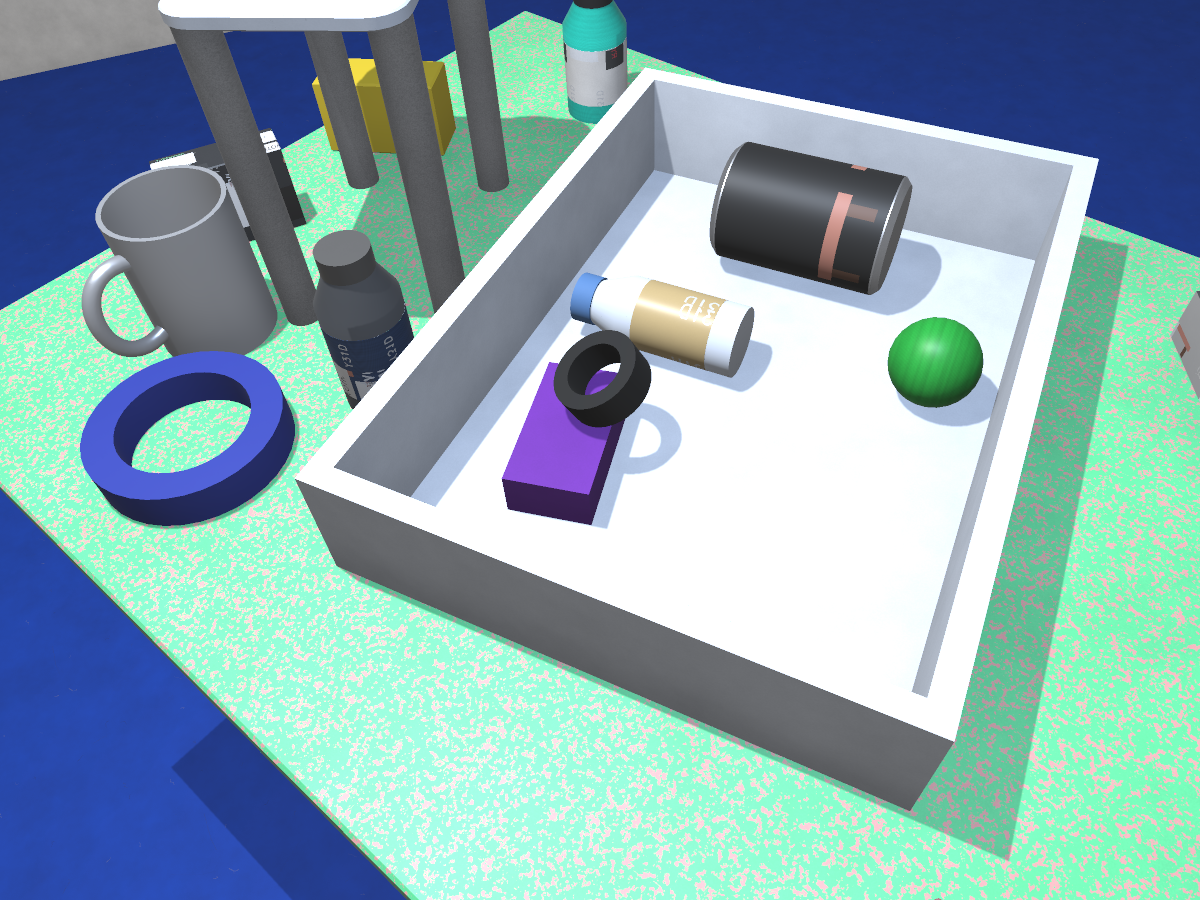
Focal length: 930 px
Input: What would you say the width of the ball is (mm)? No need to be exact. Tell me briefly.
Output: The ball measures 48 mm across.
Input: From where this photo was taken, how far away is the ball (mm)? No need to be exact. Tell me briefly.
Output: The ball sits 500 mm from the camera.
